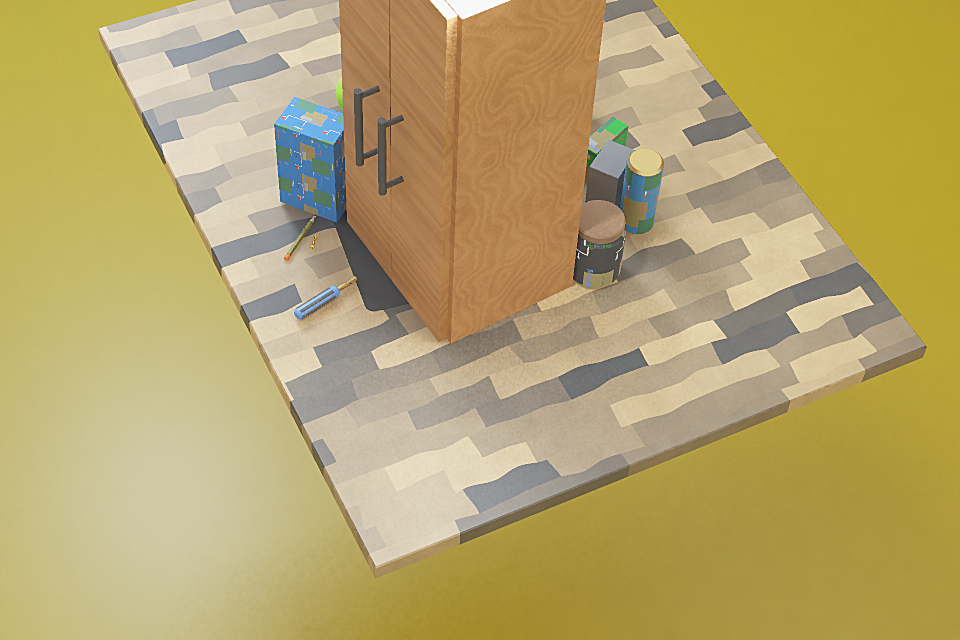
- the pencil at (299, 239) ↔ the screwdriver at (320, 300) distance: 0.13 metres.
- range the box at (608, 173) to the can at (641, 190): 0.06 metres.
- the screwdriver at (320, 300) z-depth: 2.50 metres.
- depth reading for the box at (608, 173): 2.57 metres.
